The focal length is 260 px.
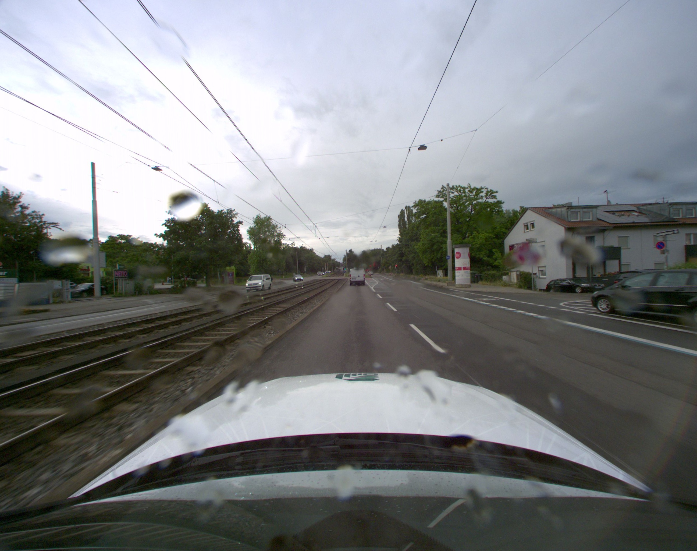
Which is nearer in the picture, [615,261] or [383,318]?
[383,318]

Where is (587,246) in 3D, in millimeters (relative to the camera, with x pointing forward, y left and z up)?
(25561, -22998, 2639)

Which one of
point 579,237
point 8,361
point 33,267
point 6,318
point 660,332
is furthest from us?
point 33,267

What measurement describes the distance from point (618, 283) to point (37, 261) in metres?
51.7

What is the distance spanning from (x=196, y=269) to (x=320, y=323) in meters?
39.0

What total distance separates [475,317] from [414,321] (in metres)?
2.33

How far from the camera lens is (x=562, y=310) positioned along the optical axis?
1046cm

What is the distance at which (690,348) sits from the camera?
520cm

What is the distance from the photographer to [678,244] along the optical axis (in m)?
25.8

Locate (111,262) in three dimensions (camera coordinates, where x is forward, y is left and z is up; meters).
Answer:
(68.55, 63.50, 2.97)

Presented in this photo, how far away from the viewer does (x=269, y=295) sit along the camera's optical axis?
2317cm

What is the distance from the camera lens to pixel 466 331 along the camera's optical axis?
7.16m

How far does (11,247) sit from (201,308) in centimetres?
3490

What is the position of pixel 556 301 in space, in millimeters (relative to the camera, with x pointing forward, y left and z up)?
(13674, -10656, -1428)

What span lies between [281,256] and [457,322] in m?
61.7

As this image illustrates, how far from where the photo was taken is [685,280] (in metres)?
7.35

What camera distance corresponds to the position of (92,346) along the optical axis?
639 centimetres

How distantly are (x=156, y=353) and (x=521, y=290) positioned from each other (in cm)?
2303

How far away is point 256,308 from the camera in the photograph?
45.2 feet

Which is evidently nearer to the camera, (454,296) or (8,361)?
(8,361)

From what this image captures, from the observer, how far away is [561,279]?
24.7 meters

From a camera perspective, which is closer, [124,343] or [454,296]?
[124,343]

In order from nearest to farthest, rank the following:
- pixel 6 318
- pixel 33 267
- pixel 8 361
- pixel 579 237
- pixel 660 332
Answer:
pixel 8 361, pixel 660 332, pixel 6 318, pixel 579 237, pixel 33 267
